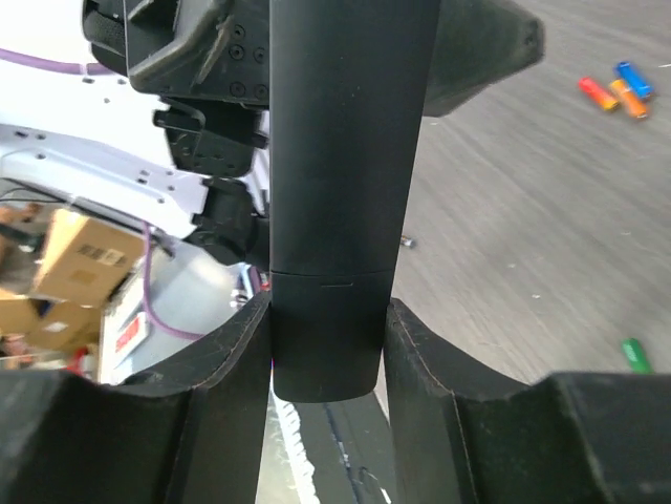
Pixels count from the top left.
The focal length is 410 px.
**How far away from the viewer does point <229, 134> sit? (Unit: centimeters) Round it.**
28 centimeters

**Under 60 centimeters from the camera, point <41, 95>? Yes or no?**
yes

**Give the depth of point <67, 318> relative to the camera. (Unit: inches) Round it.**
105 inches

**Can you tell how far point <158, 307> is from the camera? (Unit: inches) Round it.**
31 inches

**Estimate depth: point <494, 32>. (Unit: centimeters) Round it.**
13 centimeters

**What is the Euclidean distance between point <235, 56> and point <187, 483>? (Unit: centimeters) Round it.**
15 centimeters

